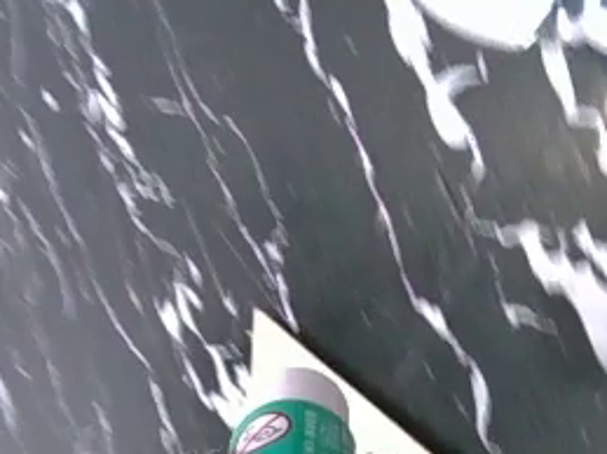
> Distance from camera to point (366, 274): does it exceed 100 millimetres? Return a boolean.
True
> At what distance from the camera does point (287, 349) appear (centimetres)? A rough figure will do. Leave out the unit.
23
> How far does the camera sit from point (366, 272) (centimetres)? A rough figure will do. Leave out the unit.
20
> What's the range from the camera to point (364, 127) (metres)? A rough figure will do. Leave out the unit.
0.19
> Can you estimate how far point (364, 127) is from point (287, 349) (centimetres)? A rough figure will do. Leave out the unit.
6
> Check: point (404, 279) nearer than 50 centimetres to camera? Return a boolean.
True
